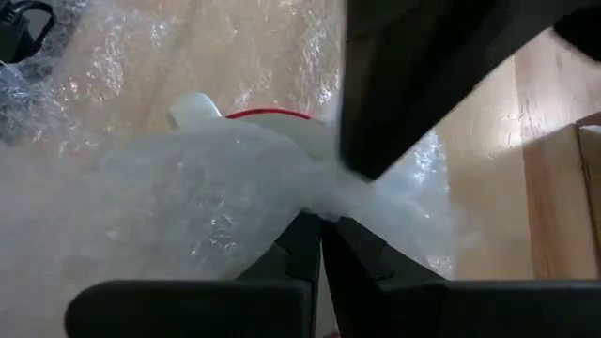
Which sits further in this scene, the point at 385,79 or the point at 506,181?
the point at 506,181

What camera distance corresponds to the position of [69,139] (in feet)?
0.55

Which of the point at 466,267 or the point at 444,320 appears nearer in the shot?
the point at 444,320

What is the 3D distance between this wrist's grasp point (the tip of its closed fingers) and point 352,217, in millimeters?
14

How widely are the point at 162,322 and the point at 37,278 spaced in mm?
161

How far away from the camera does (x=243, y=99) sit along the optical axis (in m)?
0.20

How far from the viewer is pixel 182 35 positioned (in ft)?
0.66

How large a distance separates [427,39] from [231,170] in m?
0.08

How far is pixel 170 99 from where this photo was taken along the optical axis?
7.43 inches

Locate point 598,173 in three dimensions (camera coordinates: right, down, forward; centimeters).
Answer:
(25.6, 0.3, 25.9)

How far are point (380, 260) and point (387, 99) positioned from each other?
0.04 metres

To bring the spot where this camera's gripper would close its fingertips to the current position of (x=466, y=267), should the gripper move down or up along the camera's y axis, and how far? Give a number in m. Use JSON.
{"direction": "down", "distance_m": 0.049}

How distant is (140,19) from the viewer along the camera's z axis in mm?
198

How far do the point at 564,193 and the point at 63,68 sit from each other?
0.38m

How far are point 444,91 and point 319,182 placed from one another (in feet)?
0.16

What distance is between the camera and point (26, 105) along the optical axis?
0.549ft

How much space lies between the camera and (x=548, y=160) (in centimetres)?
25.7

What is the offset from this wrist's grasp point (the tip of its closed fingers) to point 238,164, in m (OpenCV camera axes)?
(-0.033, -0.020, 0.003)

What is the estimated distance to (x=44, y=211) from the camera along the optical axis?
15.5cm

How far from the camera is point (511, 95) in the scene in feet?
0.87

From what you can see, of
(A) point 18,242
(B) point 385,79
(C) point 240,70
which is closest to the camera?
(B) point 385,79

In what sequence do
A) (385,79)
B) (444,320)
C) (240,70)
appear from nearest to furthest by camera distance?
(444,320) < (385,79) < (240,70)

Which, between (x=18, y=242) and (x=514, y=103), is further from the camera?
(x=514, y=103)

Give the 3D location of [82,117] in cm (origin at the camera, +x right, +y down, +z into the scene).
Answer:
(-12.5, -3.0, 17.3)

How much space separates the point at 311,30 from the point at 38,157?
192 mm

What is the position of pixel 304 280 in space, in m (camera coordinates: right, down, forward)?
(0.001, 0.021, 0.058)

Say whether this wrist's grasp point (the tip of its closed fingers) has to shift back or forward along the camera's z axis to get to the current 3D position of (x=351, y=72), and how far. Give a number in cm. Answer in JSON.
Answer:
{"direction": "back", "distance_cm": 4.0}
